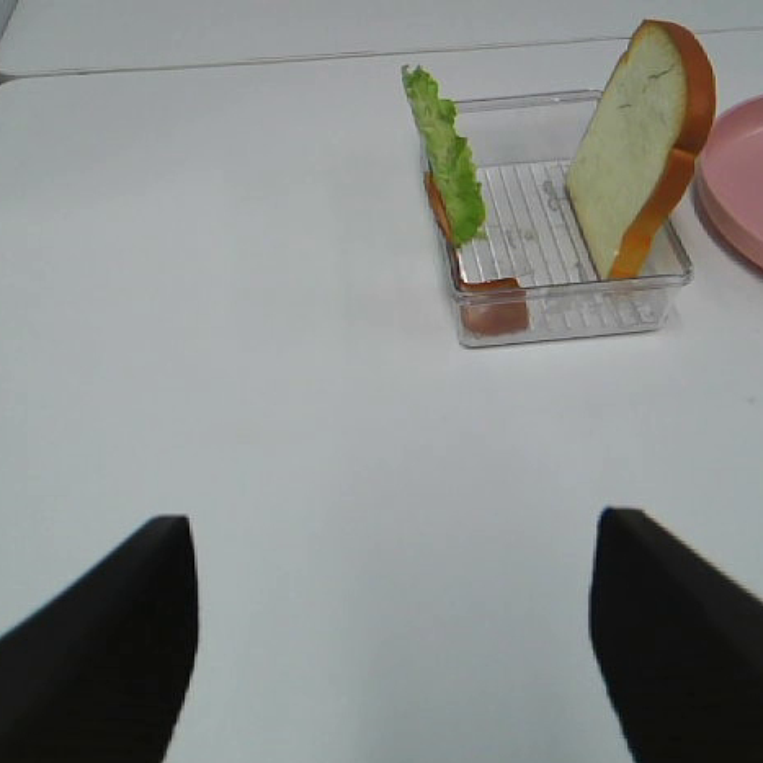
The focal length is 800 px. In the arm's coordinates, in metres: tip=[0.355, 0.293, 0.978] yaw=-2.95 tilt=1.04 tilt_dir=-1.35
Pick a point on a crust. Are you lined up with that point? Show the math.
Crust: pixel (700, 107)
Spot straight below the gripper: below the image
Error right in the image ≈ 0.157 m
Error up in the image ≈ 0.309 m
Image right, in the arm's axes = (cos(yaw), sin(yaw)) = (cos(-2.95), sin(-2.95)) = (-0.982, -0.190)
Image up, in the arm's axes = (-sin(yaw), cos(yaw)) = (0.190, -0.982)
Move = error right × image right + error up × image up = 0.157 × (-0.982, -0.190) + 0.309 × (0.190, -0.982) = (-0.095, -0.333) m
Goal = tip + move = (0.355, 0.293) + (-0.095, -0.333) = (0.260, -0.040) m
Length of the move = √((-0.095)² + (-0.333)²) = 0.346 m
Lined up (within 0.02 m)? 0.346 ≥ 0.02, so no
